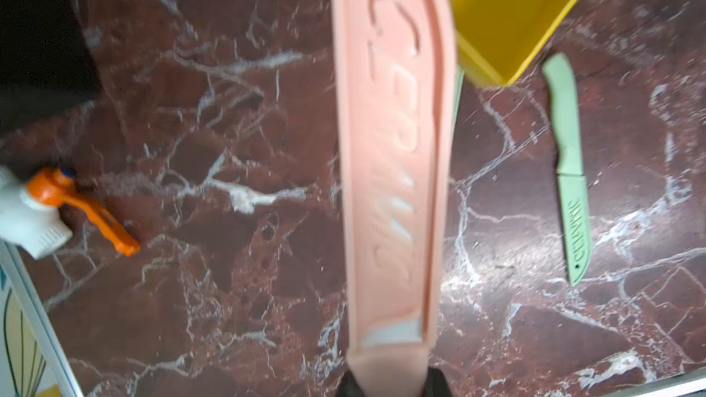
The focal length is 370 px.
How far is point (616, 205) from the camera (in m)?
0.296
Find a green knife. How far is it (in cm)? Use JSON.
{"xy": [556, 67], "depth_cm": 27.6}
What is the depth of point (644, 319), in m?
0.307
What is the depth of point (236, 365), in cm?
34.2
